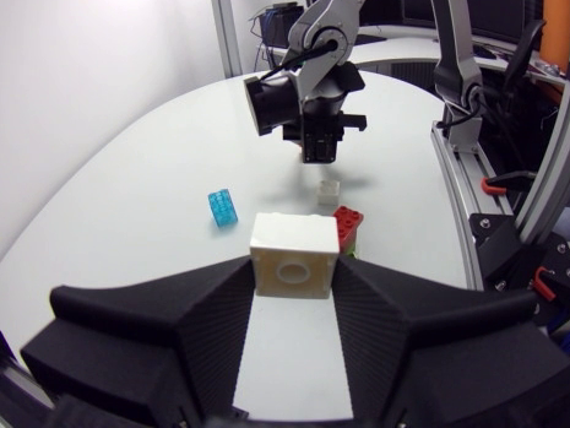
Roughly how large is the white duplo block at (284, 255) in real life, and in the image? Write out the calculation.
Physical size ≈ 3.0 cm
Edges: (250, 254), (336, 257)
Size in pixels = √((336 − 250)² + (257 − 254)²) = 86 px
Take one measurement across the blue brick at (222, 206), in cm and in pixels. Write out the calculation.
Physical size ≈ 4.8 cm
Edges: (217, 192), (228, 224)
Size in pixels = √((228 − 217)² + (224 − 192)²) = 34 px
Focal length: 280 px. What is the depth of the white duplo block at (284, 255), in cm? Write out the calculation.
Distance from the camera = focal length × physical size / size in pixels = 280 × 3.0 / 86 = 9.8 cm
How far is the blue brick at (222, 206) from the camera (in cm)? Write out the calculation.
Distance from the camera = focal length × physical size / size in pixels = 280 × 4.8 / 34 = 39.5 cm
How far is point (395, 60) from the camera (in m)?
1.069
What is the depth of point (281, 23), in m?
1.242
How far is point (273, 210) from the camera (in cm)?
41.4
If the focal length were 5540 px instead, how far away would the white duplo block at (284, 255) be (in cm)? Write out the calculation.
Distance from the camera = focal length × physical size / size in pixels = 5540 × 3.0 / 86 = 193.3 cm
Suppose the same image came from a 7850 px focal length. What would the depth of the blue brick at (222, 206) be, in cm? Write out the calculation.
Distance from the camera = focal length × physical size / size in pixels = 7850 × 4.8 / 34 = 1108.2 cm
